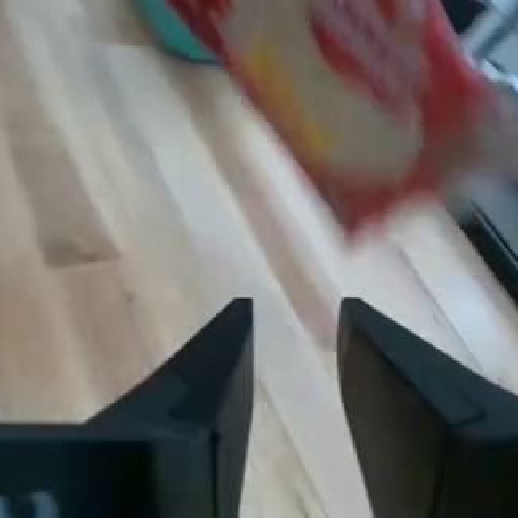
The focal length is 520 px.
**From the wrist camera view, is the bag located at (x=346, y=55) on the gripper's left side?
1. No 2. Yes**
1. No

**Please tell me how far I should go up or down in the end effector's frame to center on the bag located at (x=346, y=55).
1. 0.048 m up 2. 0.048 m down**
1. 0.048 m up

